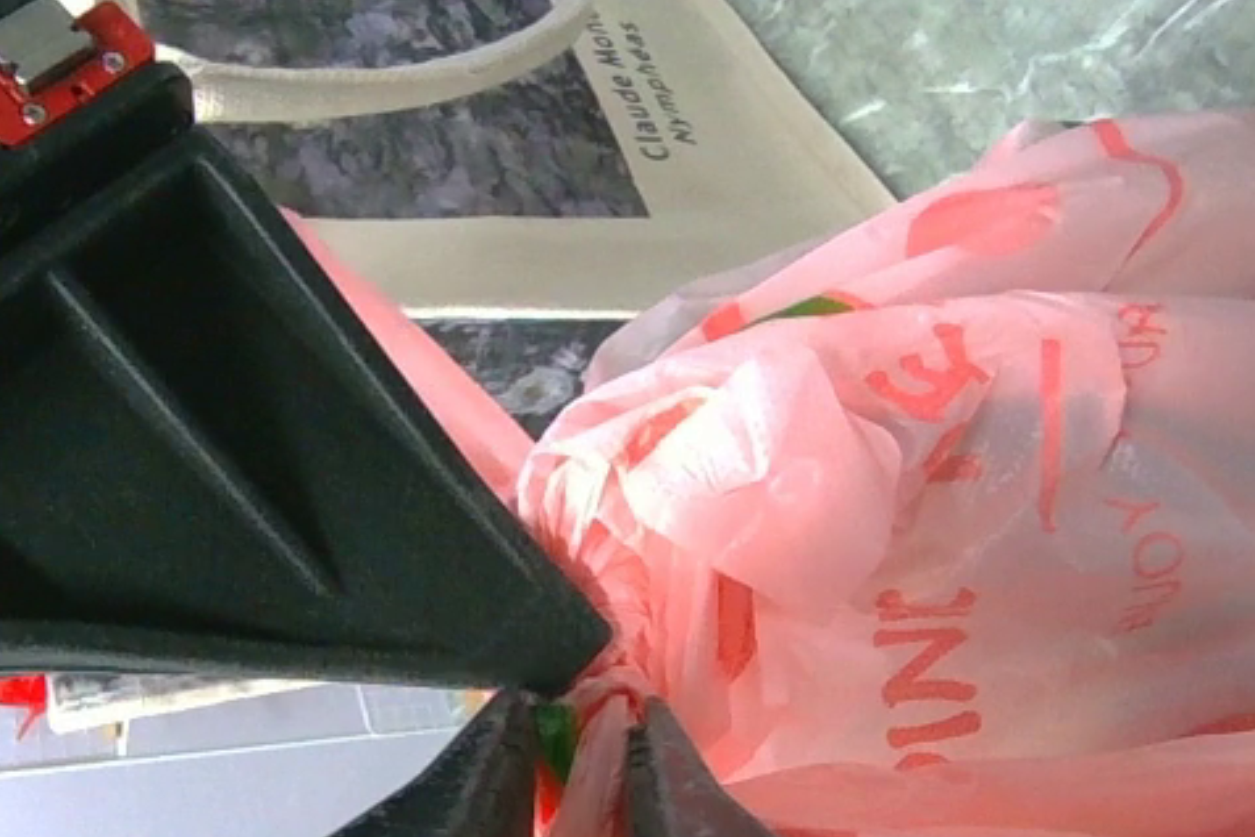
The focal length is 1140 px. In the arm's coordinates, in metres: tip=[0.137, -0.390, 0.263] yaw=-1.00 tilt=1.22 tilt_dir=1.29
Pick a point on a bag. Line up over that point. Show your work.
Bag: pixel (1148, 522)
Where the gripper would land: (852, 687)
Error right in the picture ≈ 0.018 m
Error up in the picture ≈ 0.026 m
Picture right, in the arm's axes = (cos(yaw), sin(yaw)) = (cos(-1.00), sin(-1.00)) = (0.540, -0.841)
Picture up, in the arm's axes = (-sin(yaw), cos(yaw)) = (0.841, 0.540)
Move = error right * picture right + error up * picture up = 0.018 * (0.540, -0.841) + 0.026 * (0.841, 0.540) = (0.032, -0.001) m
New position = tip + move = (0.137, -0.390) + (0.032, -0.001) = (0.169, -0.391) m
Distance to move = sqrt(0.032^2 + (-0.001)^2) = 0.032 m
Lined up before the move (within 0.02 m)? 0.032 >= 0.02, so no
